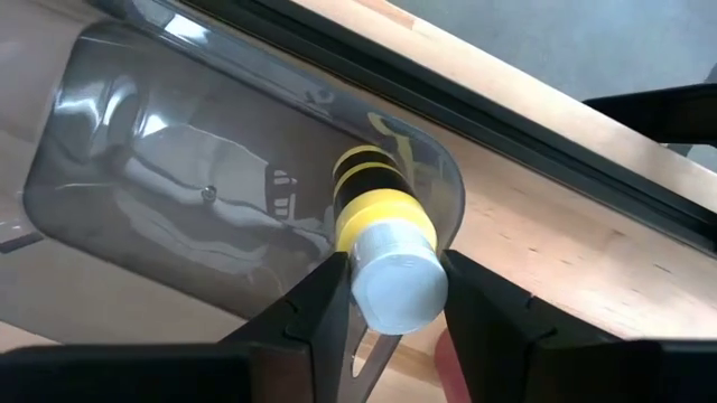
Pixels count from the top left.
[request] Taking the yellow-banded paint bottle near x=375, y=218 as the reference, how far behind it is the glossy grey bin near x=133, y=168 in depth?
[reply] By about 0.080 meters.
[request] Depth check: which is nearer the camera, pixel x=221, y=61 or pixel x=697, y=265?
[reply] Should be pixel x=221, y=61.
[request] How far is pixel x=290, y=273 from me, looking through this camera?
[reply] About 0.205 meters.
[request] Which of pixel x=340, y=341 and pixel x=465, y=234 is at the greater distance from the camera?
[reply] Pixel x=465, y=234 is the farther one.
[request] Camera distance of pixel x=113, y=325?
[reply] It's roughly 0.205 meters from the lens.
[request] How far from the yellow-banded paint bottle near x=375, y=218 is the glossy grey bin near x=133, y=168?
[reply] It comes to 0.150 meters.
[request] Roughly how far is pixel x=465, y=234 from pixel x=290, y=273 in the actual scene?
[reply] I get 0.101 meters.
